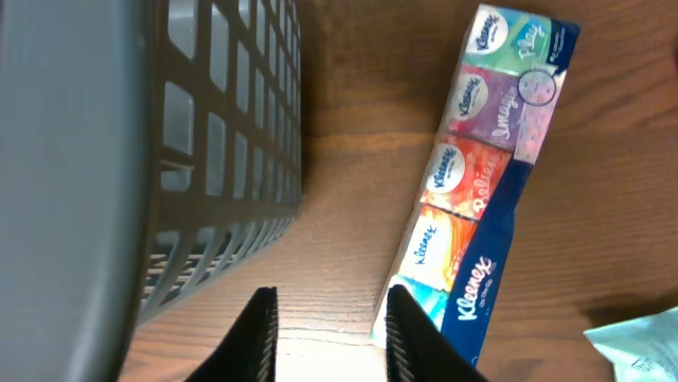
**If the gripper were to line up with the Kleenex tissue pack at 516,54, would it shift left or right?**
I'd say right.

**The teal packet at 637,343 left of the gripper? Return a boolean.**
false

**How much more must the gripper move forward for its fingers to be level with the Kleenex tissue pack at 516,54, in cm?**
It's 19.6 centimeters.

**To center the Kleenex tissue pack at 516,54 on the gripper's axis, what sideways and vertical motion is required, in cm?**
The gripper should go 13.0 centimeters right and 5.7 centimeters up.

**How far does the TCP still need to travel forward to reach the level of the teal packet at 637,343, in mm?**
About 102 millimeters, forward only.

